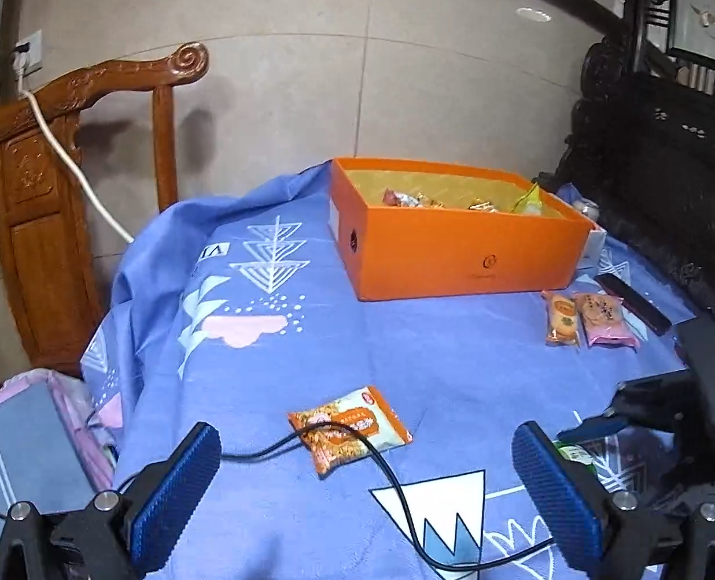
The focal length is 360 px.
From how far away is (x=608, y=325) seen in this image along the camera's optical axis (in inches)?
14.70

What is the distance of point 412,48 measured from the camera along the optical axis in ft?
1.791

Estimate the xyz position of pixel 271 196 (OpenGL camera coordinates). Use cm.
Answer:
(-15.4, 17.0, -61.4)

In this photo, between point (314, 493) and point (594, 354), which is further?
point (594, 354)

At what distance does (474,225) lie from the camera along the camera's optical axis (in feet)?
1.240

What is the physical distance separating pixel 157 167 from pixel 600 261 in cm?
77.7

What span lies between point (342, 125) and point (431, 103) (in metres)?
0.181

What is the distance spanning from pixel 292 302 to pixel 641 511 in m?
0.380

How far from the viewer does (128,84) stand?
363 millimetres

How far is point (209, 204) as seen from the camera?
50.5cm

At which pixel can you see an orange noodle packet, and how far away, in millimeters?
[376, 413], 270 millimeters

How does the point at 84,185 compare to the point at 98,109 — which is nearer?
the point at 84,185

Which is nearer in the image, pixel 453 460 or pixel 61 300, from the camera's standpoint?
pixel 453 460

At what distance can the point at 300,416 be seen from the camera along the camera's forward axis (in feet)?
0.845

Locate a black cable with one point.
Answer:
(401, 495)

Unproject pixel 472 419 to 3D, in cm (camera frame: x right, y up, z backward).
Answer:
(10.0, -11.0, -28.3)

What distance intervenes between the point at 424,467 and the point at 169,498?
0.709ft

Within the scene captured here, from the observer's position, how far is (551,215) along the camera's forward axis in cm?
50.5

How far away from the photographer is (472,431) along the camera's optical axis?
10.70 inches
